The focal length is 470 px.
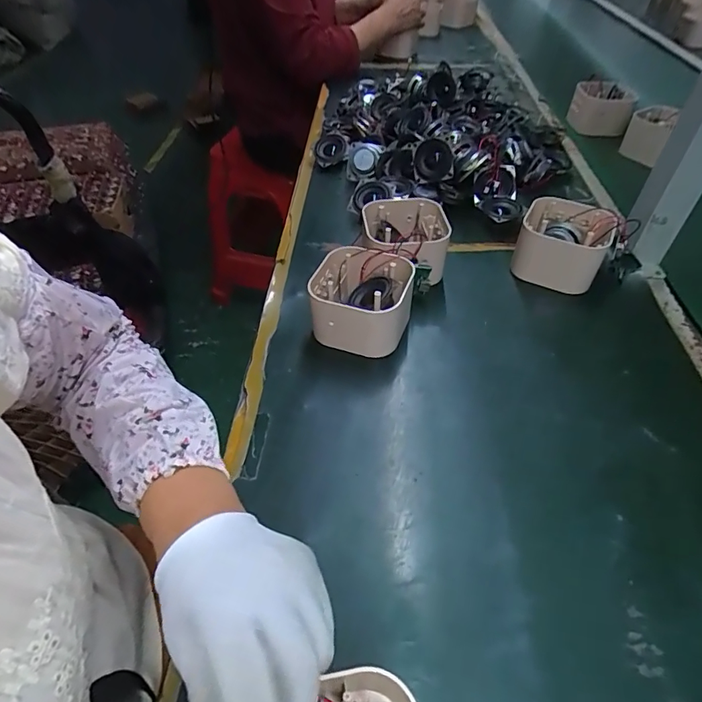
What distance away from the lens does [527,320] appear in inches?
19.16

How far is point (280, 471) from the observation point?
1.204 ft

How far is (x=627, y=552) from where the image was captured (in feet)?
1.042

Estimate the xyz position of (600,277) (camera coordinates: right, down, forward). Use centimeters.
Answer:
(27.0, -8.0, 50.5)

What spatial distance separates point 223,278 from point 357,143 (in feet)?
3.052

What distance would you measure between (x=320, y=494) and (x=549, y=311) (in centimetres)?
31.1

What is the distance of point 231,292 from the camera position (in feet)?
4.915

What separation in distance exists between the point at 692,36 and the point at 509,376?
145.7cm

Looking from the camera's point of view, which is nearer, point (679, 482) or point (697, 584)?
point (697, 584)

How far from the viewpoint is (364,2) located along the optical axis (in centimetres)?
114.3

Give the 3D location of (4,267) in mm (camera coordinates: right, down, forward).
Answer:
(-201, -48, 271)

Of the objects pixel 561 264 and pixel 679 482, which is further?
pixel 561 264

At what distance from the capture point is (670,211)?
48.7 centimetres

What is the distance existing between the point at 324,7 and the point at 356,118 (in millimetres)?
372

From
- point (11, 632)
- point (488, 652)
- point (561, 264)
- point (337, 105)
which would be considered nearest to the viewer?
point (11, 632)

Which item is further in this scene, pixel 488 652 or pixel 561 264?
pixel 561 264

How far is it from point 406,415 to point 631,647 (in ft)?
0.683

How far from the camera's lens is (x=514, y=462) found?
0.367 metres

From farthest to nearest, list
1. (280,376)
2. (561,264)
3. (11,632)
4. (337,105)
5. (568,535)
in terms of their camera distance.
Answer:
(337,105), (561,264), (280,376), (568,535), (11,632)

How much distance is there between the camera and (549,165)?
25.27 inches

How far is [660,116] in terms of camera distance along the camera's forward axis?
28.39 inches

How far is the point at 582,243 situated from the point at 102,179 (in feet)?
4.706

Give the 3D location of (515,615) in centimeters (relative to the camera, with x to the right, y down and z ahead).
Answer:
(10.4, 16.7, 29.6)
